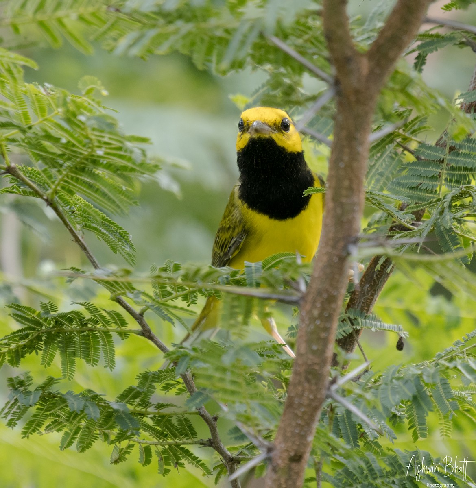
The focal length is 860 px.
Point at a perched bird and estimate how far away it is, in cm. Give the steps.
Pixel: (266, 202)
Edge pixels: (215, 325), (283, 112)
Apparent size = sqrt((283 - 215)^2 + (325 - 112)^2) = 224 px
Physical size ≈ 7.9 cm
Distance from the camera = focal length * physical size / apparent size = 860 * 7.9 / 224 = 30.3 cm
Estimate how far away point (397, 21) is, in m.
0.161
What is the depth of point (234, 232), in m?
0.317
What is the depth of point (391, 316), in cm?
30.9
